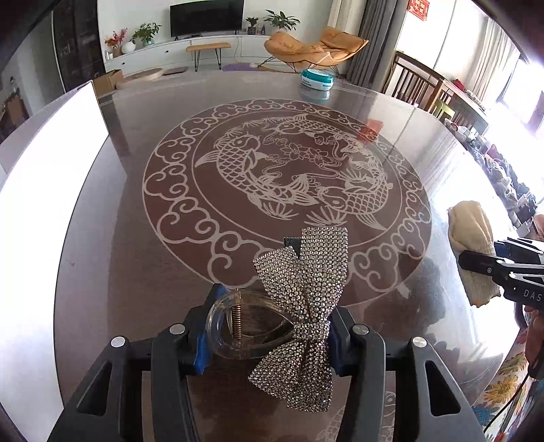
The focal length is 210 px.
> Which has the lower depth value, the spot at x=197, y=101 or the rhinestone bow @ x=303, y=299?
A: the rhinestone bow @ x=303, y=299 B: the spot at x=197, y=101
A
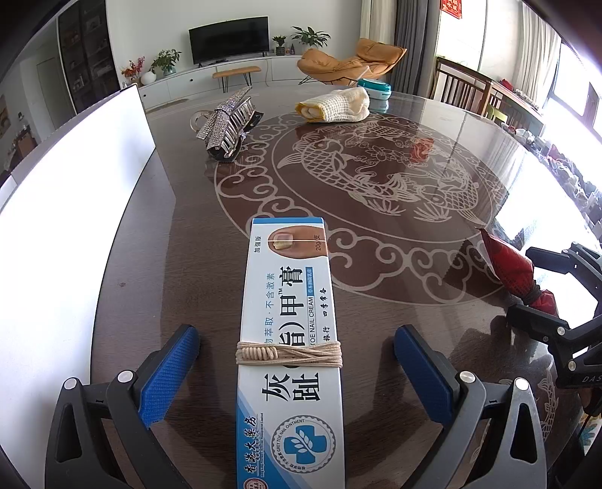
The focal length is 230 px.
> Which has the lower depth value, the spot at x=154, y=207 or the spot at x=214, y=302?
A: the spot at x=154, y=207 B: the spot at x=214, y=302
B
